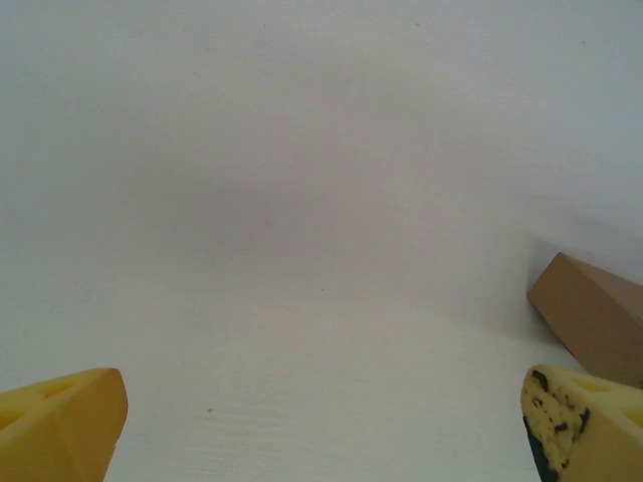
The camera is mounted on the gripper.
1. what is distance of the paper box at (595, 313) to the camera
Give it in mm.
228 millimetres
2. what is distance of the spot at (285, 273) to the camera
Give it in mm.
235 millimetres
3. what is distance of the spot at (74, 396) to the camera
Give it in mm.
79 millimetres
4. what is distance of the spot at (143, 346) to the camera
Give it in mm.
203 millimetres
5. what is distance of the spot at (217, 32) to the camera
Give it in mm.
262 millimetres
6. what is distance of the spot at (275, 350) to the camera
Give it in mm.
222 millimetres
